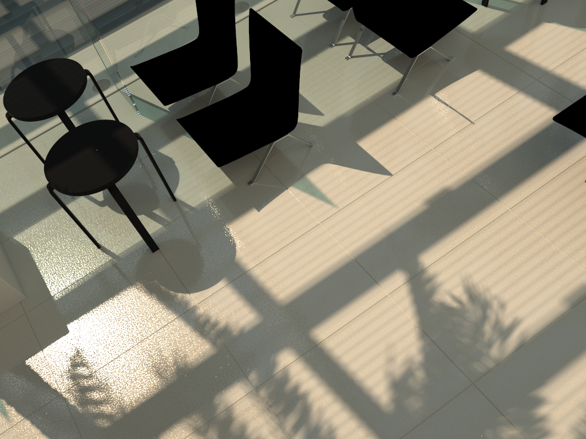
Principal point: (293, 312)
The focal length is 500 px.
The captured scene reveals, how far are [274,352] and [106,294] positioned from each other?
1.45 m

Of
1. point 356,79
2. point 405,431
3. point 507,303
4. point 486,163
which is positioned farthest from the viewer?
point 356,79

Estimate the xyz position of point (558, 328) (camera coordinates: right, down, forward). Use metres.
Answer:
(1.70, 0.10, 3.21)

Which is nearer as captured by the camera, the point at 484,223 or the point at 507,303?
the point at 507,303

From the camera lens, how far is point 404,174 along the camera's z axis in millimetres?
3967

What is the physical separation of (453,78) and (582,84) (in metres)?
1.02

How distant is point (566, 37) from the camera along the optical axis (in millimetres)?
4383

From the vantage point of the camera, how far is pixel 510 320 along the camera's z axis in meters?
3.28

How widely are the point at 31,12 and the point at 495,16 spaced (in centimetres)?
409

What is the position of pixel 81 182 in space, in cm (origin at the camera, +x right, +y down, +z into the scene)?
(-143, -88, 338)

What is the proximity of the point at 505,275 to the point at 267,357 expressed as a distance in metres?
1.73

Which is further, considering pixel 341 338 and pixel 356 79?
pixel 356 79

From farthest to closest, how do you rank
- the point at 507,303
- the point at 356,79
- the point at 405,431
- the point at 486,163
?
the point at 356,79, the point at 486,163, the point at 507,303, the point at 405,431

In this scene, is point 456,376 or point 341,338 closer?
point 456,376

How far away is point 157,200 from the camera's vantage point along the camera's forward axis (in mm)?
4243

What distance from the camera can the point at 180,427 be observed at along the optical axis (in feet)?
10.8

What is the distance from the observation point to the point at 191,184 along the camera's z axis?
14.0ft

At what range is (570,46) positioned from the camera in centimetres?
433

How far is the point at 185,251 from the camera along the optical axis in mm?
3947

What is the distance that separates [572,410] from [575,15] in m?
3.71

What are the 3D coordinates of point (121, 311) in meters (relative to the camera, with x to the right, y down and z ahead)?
(-1.30, 0.00, 3.78)

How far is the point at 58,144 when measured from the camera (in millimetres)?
3593

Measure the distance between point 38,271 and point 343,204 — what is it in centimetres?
254
